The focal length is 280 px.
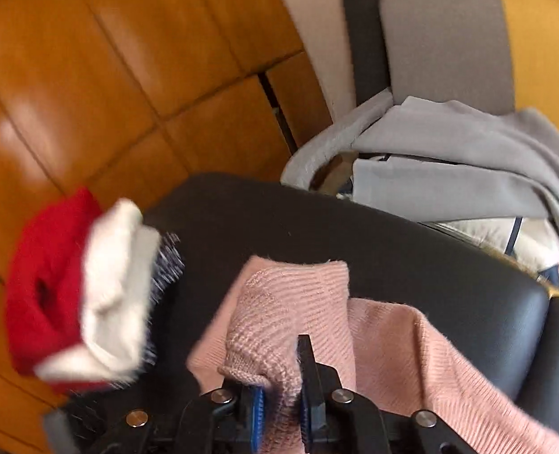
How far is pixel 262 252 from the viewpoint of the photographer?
362mm

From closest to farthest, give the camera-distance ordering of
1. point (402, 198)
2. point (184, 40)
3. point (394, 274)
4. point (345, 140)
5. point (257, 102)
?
point (394, 274) < point (402, 198) < point (345, 140) < point (184, 40) < point (257, 102)

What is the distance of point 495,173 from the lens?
1.200ft

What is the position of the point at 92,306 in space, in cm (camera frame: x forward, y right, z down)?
(21.8, -18.6, 7.2)

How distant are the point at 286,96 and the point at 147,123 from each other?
1.960 feet

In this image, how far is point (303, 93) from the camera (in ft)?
3.824

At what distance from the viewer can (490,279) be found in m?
0.209

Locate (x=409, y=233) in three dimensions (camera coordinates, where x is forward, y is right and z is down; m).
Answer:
(0.289, 0.148, 0.004)

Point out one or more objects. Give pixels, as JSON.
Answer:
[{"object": "grey-yellow chair", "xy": [555, 47]}, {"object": "sleeve cuff", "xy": [268, 360]}]

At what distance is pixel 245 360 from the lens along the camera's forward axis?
0.083 m

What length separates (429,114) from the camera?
0.513 m

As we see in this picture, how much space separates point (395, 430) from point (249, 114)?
1.107 meters

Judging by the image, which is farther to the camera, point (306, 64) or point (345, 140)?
point (306, 64)

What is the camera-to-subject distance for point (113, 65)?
66.9cm

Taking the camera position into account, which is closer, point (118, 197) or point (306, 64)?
point (118, 197)

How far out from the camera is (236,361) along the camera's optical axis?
8.5 centimetres

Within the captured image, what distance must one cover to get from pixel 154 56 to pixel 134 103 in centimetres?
18.5

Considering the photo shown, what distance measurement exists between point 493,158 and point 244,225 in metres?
0.462
